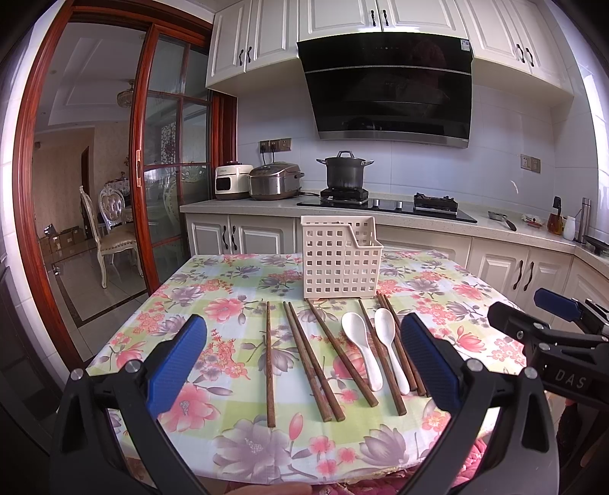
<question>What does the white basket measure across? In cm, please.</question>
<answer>14.2 cm</answer>
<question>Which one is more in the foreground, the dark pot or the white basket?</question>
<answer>the white basket</answer>
